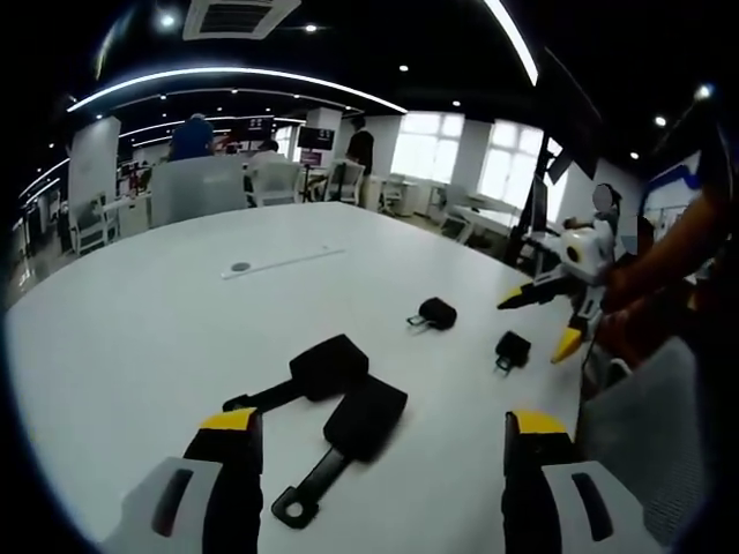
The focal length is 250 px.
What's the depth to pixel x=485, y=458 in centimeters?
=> About 18 cm.
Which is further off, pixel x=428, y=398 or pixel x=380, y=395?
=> Pixel x=428, y=398, I'd say.
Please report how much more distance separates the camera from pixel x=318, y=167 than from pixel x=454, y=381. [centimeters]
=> 303 cm farther.
